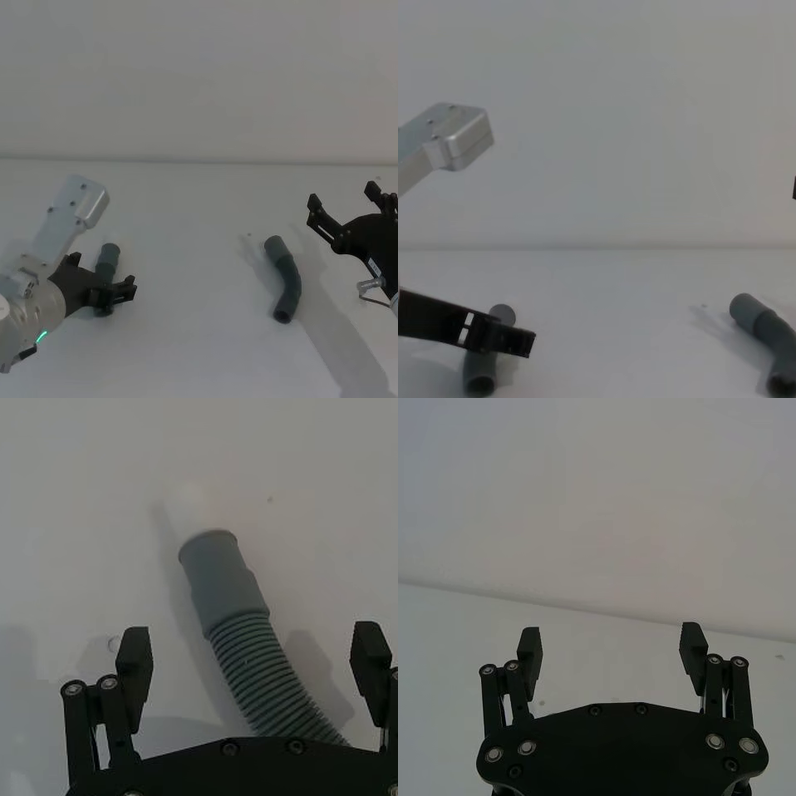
Camera distance of pixel x=53, y=777? I need it in centimetres. No need to be exact. Answer: Roughly 18 centimeters
please estimate depth for pixel x=273, y=493
I need it in centimetres. No need to be exact. Answer: Roughly 22 centimeters
From the camera, how far is pixel x=248, y=470? I need it in centimetres. No need to be exact. Answer: Roughly 22 centimeters
How far is pixel x=80, y=525 from pixel x=273, y=493? I need it in centimetres. No need to be exact. Answer: Roughly 9 centimeters
Work out how far pixel x=80, y=525 is from the camera's viewpoint. I need it in centimetres. No need to be exact. Answer: Roughly 22 centimeters
How far from the camera would you say pixel x=116, y=612 is? I need it in centimetres. No need to be exact. Answer: Roughly 21 centimeters
what is distance of pixel x=33, y=521 to the camera
I need it in centimetres. No need to be exact. Answer: Roughly 22 centimeters
